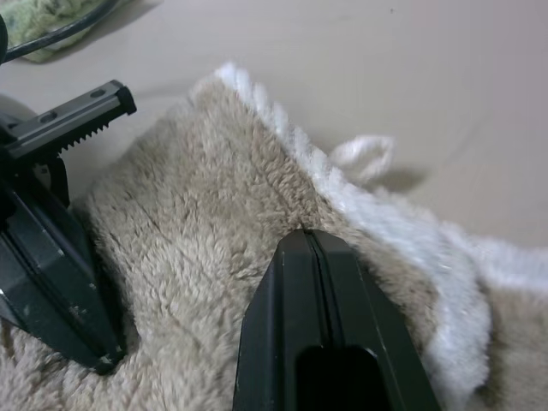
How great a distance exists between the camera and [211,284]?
3.47 inches

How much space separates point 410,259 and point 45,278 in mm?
101

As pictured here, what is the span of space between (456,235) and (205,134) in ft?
0.272

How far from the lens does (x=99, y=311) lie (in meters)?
0.087

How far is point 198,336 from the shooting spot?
0.264ft

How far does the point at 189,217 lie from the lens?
101mm

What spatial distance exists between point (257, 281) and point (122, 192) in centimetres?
5.6

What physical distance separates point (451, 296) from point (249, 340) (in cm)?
4.7

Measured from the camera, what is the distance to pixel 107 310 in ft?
0.288

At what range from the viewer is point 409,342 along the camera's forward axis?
0.063 meters

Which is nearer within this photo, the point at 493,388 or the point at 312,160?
the point at 493,388

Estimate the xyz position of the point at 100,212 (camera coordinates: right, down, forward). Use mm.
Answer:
(-54, 2, 108)

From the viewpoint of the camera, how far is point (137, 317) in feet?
0.294

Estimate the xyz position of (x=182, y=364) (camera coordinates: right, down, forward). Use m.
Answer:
(-0.020, 0.036, 0.077)

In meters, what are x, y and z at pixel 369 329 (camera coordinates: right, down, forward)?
(0.018, 0.023, 0.062)

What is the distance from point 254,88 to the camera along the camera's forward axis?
122 mm

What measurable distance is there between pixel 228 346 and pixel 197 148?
0.063 metres

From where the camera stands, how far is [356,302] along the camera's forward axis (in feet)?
0.217

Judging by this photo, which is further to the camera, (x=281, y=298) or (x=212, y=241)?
(x=212, y=241)

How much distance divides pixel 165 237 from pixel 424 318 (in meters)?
0.071
